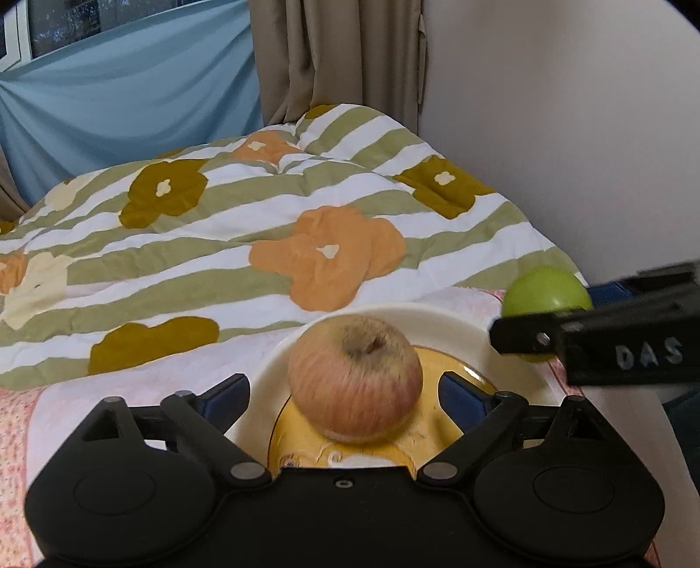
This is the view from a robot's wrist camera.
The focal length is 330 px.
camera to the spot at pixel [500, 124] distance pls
81.1 cm.
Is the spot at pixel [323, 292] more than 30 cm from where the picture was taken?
Yes.
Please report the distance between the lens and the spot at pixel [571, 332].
8.0 cm.
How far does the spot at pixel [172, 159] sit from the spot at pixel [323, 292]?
60.4 cm.
